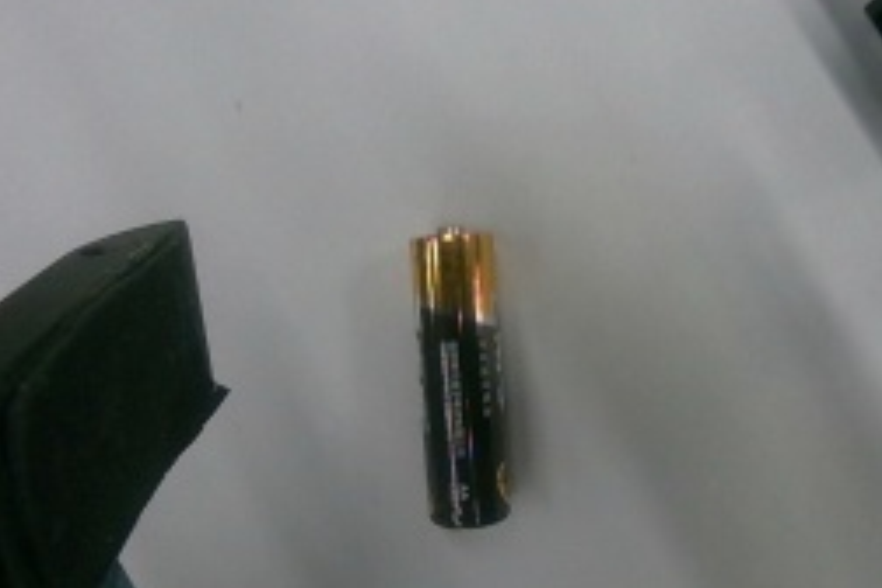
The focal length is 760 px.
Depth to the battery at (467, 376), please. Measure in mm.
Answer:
125 mm.
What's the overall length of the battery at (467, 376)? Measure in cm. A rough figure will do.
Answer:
5 cm.
